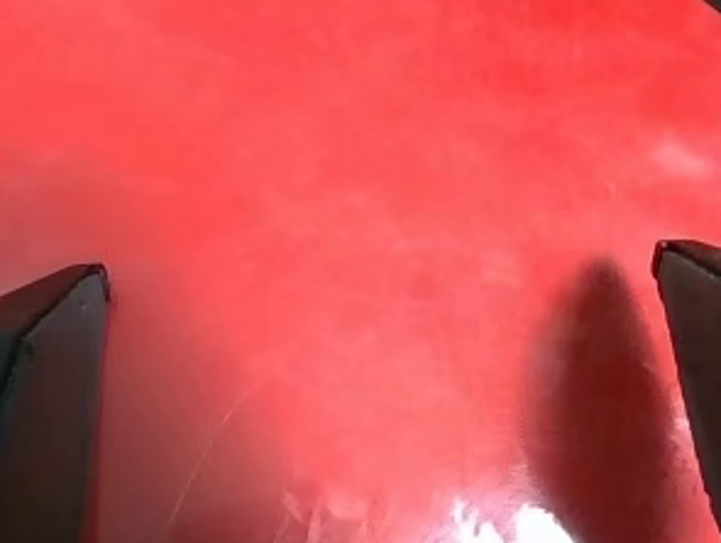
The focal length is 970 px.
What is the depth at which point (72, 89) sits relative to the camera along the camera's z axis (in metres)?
0.13

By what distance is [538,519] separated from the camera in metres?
0.12

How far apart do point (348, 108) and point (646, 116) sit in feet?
0.15

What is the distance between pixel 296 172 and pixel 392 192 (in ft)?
0.04

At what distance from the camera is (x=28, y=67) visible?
0.423 feet

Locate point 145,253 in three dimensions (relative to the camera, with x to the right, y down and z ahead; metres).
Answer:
(-0.028, -0.002, 0.124)

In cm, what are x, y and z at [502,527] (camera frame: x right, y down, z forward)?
(1.8, 3.2, 12.2)

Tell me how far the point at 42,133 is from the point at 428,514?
7.0 cm

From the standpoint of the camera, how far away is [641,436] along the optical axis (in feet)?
0.42

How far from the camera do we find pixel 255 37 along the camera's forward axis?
0.446ft

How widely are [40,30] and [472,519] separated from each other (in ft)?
0.29

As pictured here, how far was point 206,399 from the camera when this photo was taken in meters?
0.12

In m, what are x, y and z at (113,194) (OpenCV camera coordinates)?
(-0.032, -0.010, 0.126)

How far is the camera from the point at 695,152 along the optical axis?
0.14 meters

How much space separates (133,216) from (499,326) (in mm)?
50

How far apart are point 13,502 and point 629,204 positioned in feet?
0.30

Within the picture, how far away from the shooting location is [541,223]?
0.441 feet

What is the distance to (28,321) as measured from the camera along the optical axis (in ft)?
0.32
